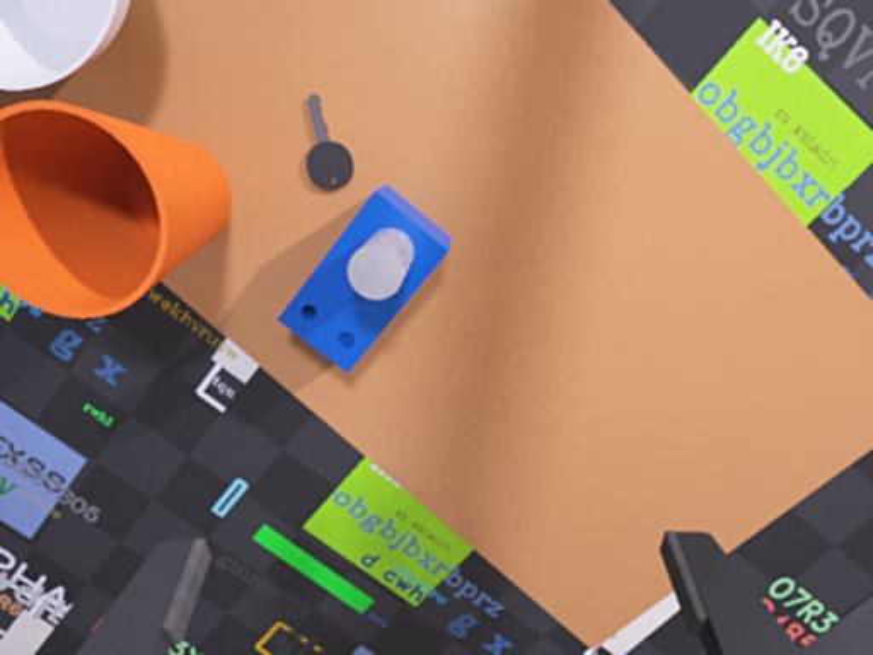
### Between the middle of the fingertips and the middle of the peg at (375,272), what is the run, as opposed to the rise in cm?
4.2

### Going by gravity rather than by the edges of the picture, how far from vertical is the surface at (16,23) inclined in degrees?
32

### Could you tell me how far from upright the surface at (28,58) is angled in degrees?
28

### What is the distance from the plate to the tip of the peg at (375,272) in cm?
5.3

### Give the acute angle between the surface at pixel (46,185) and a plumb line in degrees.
8

